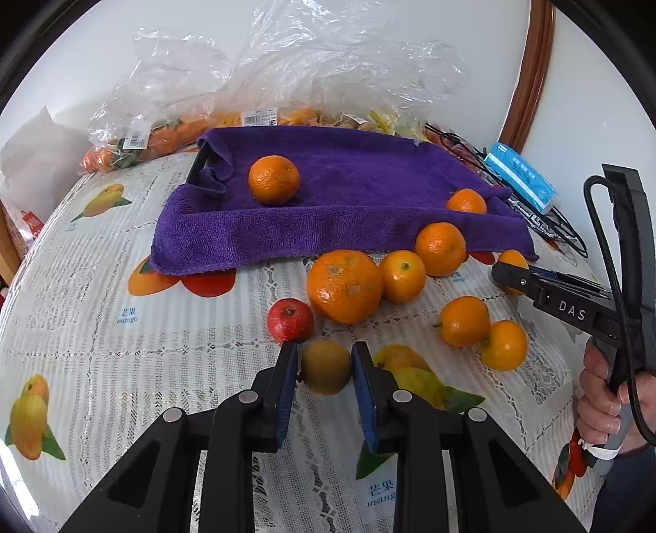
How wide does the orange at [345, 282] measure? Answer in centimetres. 4.1 cm
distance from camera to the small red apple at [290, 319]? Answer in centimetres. 12.1 cm
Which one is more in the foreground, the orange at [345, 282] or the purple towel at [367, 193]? The orange
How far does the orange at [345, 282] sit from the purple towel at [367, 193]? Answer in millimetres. 150 mm
